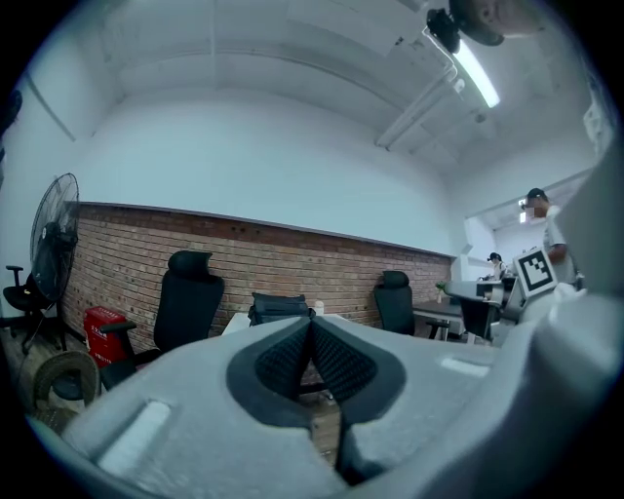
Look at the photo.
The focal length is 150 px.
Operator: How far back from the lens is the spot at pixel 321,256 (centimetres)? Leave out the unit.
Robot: 123.8
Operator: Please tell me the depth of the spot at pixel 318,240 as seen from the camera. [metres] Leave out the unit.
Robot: 1.257
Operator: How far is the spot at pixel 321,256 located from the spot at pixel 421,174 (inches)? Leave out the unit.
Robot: 85.0
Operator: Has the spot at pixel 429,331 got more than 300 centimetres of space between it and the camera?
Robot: No.
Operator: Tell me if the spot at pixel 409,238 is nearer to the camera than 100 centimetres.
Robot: No.
